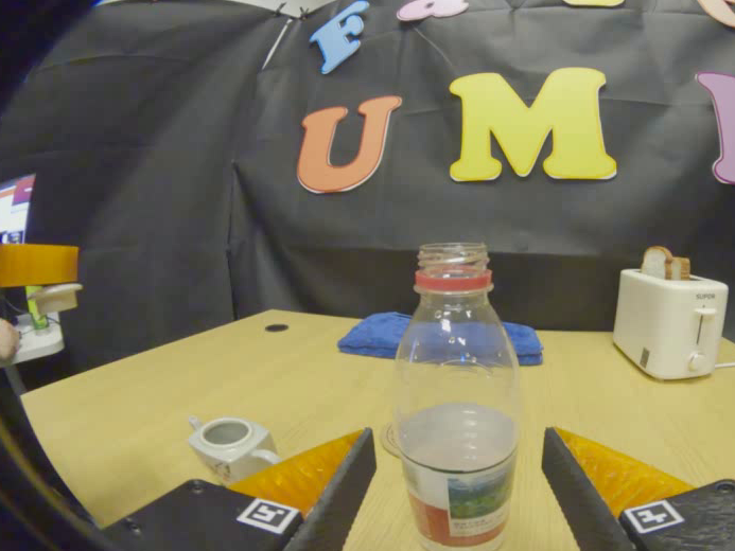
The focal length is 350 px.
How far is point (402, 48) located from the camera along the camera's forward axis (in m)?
0.810

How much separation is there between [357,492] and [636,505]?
0.103m

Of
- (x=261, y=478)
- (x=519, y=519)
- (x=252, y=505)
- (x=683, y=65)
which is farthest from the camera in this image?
(x=683, y=65)

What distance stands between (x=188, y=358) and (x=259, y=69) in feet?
4.359

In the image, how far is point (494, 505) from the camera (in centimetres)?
12.7

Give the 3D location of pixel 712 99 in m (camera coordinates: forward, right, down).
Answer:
(0.303, 0.612, -0.418)

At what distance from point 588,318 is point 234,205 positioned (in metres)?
1.185

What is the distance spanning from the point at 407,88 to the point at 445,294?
34.75 inches

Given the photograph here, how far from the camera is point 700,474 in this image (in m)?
0.132

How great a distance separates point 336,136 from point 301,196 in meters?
0.226

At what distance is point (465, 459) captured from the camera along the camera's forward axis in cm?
12.1

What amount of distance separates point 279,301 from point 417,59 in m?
0.924

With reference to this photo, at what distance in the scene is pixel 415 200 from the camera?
77.9cm

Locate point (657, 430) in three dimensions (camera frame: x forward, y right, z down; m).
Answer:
(0.226, 0.291, 0.193)

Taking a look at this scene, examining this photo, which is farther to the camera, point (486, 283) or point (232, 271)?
point (232, 271)

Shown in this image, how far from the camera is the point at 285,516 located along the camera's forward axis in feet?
0.229

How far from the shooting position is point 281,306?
109.2 cm

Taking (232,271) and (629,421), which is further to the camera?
(232,271)

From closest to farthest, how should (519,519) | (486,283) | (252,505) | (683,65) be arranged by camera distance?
(252,505) < (486,283) < (519,519) < (683,65)

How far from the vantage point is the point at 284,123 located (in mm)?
1082

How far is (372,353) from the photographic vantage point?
0.579 m

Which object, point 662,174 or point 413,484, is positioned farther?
point 662,174

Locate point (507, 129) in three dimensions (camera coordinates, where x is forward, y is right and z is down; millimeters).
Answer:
(634, 281, -366)
